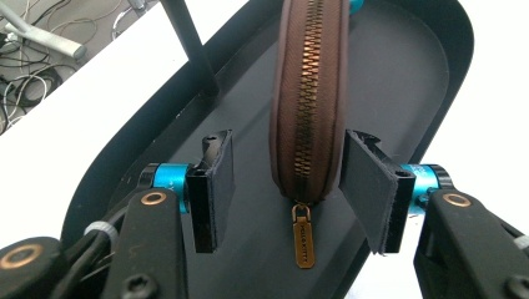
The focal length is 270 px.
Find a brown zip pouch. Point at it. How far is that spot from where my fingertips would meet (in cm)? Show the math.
Where the fingertips would meet: at (287, 167), depth ≈ 11.4 cm
Brown zip pouch: at (307, 117), depth ≈ 11.5 cm
Ahead = object depth − fingertip depth = 11.5 − 11.4 = 0.1 cm
Right of the fingertips ≈ 0.9 cm
Down from the fingertips ≈ -2.1 cm
Total distance = √(ahead² + right² + down²) = √(0.1² + 0.9² + (-2.1)²) = 2.3 cm
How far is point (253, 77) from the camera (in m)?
0.209
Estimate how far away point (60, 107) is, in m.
0.232
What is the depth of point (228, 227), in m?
0.163
